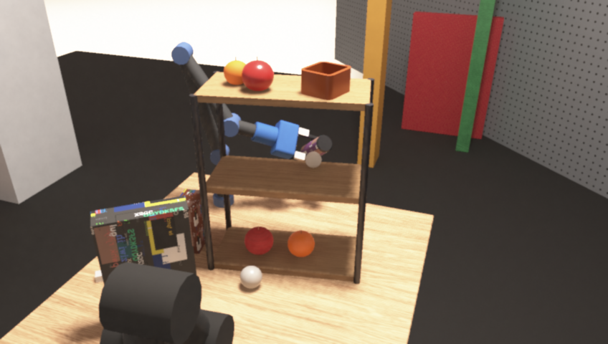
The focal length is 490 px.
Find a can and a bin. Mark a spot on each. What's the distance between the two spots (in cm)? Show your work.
Can: at (318, 145), depth ≈ 146.1 cm
Bin: at (324, 82), depth ≈ 106.2 cm
Difference in the image plane ≈ 11.6 cm
Depth difference = 146.1 - 106.2 = 39.9 cm
Total distance = √(difference in the image plane² + depth difference²) = √(11.6² + 39.9²) = 41.6 cm
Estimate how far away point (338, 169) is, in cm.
130.0
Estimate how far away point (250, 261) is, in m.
1.332
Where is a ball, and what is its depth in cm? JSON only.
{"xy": [251, 276], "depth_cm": 123.1}
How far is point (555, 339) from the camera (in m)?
2.246
